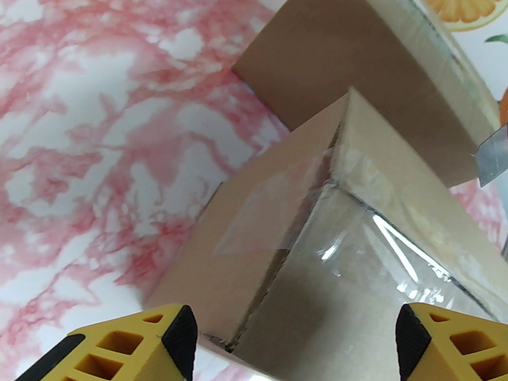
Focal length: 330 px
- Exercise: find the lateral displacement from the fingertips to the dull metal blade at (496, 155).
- Should be 82 mm right.
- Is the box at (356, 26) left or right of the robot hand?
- Should be right.
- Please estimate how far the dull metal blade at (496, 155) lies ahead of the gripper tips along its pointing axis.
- About 30 mm along the axis.
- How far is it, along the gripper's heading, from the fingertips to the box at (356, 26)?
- About 192 mm.
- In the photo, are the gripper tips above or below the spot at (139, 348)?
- The gripper tips appear above the spot at (139, 348) in the photo.
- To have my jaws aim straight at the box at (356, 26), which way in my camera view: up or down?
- Needs to go up.
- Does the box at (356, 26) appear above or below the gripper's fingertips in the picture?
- In the picture, the box at (356, 26) is above the gripper's fingertips.
